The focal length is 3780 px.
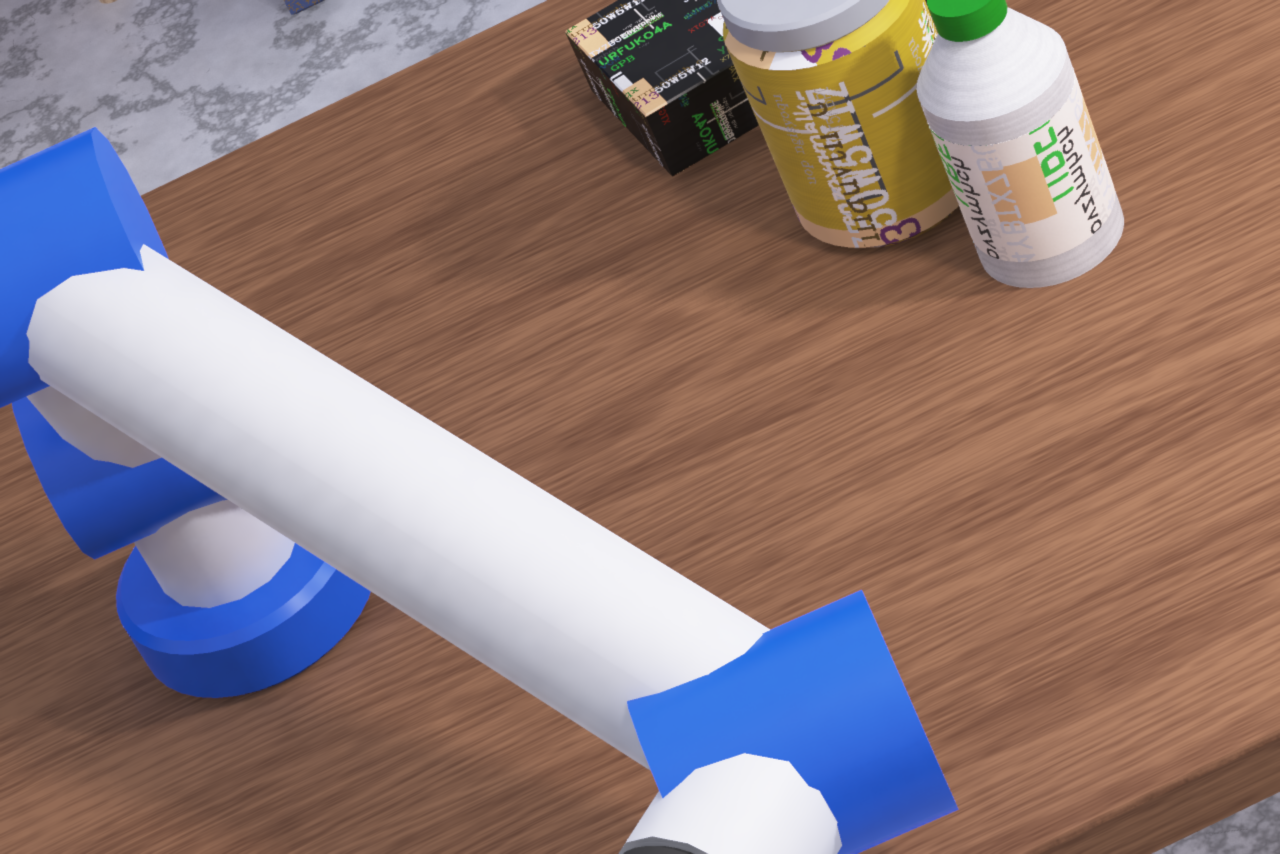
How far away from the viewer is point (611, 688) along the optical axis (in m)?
1.283

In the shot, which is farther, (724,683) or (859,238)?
(859,238)

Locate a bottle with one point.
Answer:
(1017, 144)

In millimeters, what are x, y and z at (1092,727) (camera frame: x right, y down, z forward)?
(167, 111, 1393)

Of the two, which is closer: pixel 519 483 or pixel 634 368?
pixel 519 483

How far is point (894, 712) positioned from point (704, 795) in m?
0.069

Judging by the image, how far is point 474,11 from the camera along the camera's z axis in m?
3.075

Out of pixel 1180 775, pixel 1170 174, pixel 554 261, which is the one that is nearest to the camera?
pixel 1180 775

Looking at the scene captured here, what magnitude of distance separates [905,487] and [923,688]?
0.113m

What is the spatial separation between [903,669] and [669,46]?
0.400 metres

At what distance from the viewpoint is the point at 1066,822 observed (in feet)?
4.475

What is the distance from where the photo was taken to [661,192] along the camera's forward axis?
67.68 inches

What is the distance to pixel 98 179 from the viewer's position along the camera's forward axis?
1.378 metres

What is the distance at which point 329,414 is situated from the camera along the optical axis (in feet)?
4.384

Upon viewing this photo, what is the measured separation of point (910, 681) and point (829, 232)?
26.5 cm

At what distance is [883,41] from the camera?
1566 millimetres

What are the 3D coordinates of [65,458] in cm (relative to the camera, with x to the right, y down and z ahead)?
(-22.7, 1.2, 149.6)

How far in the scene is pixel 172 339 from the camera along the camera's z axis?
1357mm
